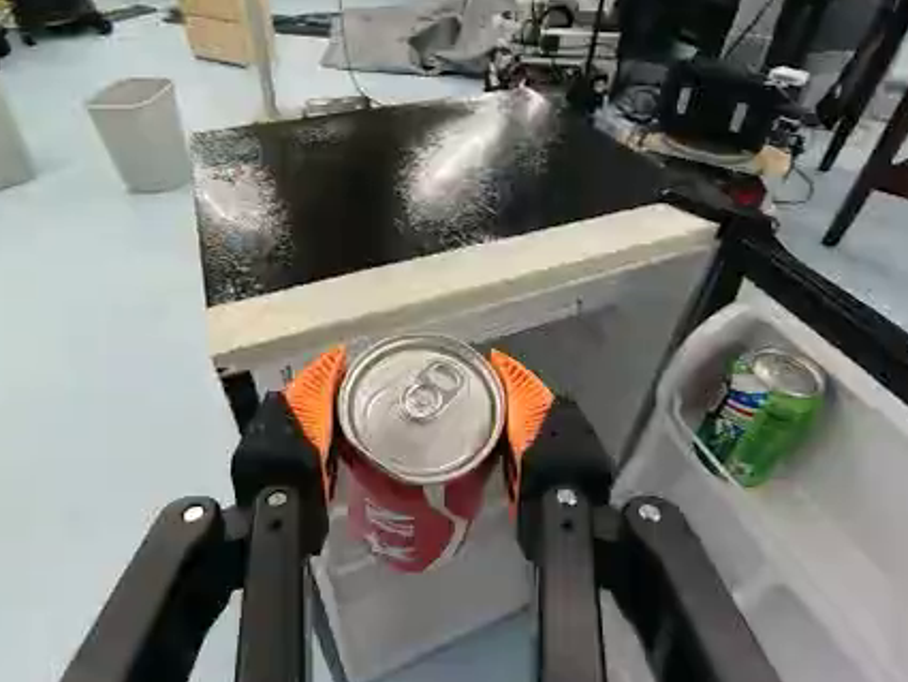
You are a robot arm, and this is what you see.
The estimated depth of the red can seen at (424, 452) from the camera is 160 mm.
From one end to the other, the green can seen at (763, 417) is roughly 122 mm.
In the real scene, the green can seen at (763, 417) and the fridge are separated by 254 mm, point to point.
